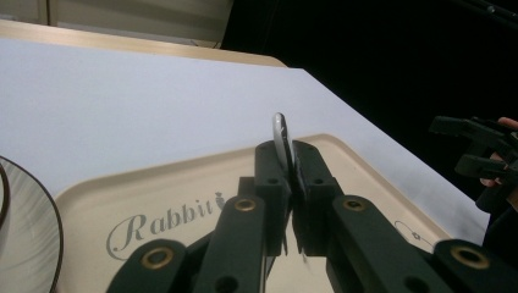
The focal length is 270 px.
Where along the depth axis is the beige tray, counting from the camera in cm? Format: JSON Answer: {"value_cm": 19}
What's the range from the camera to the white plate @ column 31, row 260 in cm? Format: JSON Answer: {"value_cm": 14}
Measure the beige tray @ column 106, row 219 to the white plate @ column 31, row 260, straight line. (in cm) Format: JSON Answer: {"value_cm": 5}
